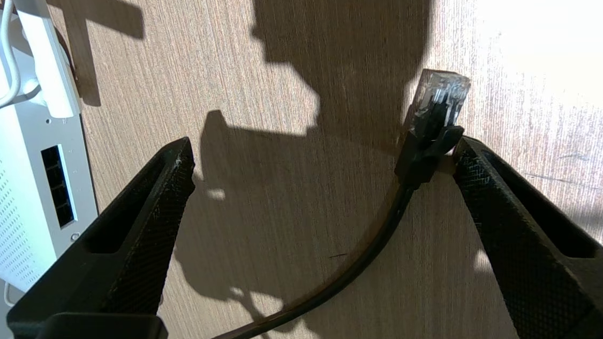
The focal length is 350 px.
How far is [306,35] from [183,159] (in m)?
0.063

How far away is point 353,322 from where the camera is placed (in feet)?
0.589

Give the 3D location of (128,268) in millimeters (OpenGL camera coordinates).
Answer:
(-35, -20, -71)

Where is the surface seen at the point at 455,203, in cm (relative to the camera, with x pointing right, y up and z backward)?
(5.8, -1.3, -13.3)

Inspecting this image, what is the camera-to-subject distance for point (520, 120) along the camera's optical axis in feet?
0.373

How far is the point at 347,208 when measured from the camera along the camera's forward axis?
15.3 centimetres

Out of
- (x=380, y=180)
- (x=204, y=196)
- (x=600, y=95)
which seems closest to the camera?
(x=600, y=95)

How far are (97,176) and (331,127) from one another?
0.513 ft

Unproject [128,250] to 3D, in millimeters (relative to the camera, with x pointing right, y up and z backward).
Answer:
(-37, -17, -73)

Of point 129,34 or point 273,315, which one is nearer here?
point 129,34

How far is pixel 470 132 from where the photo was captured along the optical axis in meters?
0.121

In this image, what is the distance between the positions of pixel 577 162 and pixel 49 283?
0.480ft

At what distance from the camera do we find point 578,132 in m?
0.109

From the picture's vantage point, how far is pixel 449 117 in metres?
0.114

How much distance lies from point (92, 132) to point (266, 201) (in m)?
0.113

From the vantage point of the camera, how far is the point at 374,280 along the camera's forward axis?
16.3 cm

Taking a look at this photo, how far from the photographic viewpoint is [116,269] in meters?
0.069

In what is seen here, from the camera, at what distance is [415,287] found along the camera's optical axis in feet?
0.511

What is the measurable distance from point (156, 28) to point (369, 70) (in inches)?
3.83

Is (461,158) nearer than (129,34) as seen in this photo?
Yes

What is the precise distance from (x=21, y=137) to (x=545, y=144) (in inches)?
8.90

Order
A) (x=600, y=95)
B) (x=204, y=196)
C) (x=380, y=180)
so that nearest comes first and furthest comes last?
1. (x=600, y=95)
2. (x=380, y=180)
3. (x=204, y=196)

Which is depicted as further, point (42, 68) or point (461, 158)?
point (42, 68)
